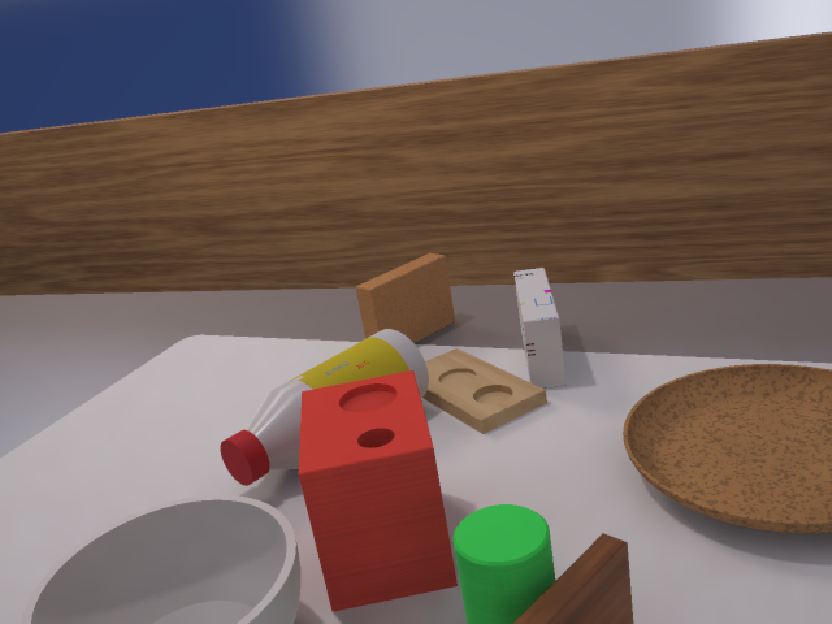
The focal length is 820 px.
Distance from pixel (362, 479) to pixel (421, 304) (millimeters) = 311
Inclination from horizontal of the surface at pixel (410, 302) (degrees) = 90
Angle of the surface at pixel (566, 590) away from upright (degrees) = 89
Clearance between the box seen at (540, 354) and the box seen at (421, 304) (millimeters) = 65
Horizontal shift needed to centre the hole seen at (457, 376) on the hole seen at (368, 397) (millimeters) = 152
